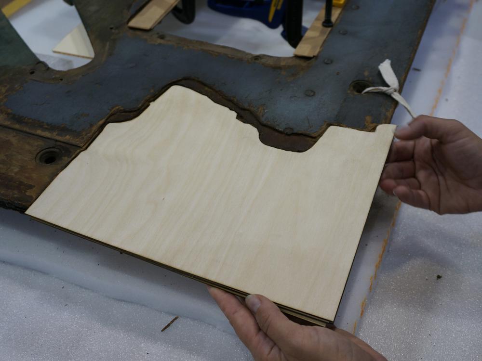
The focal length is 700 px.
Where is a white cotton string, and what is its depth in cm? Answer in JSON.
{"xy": [392, 86], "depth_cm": 84.3}
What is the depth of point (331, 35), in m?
0.940
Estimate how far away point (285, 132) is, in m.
0.816
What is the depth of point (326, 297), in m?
0.688
